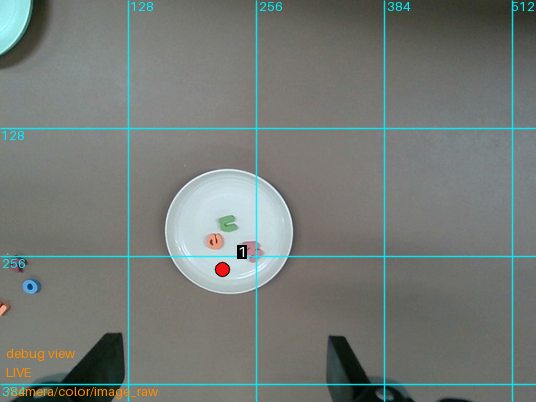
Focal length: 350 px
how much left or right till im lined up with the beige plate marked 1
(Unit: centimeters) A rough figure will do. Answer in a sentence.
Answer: I'd say 3 cm left.
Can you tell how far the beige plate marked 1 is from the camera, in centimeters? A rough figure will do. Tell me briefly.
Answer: 57 cm from the camera.
